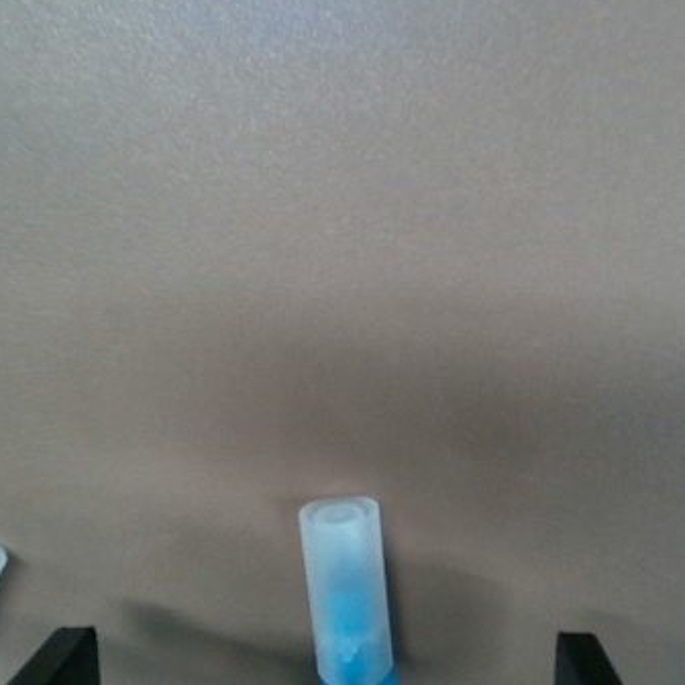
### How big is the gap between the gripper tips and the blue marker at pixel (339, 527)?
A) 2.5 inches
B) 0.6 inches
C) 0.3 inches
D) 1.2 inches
D

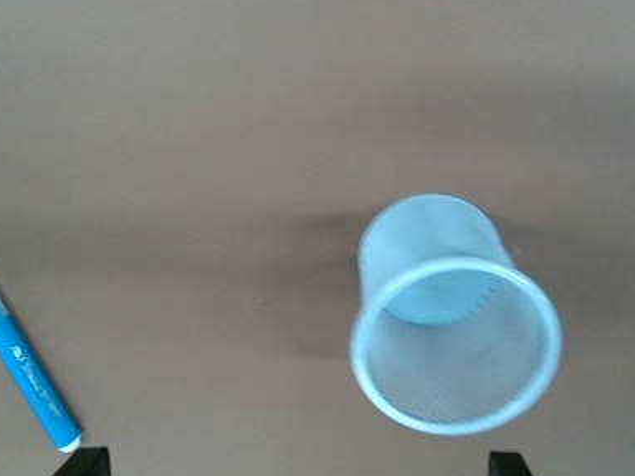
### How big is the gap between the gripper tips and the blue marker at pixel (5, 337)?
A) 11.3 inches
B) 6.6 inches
A

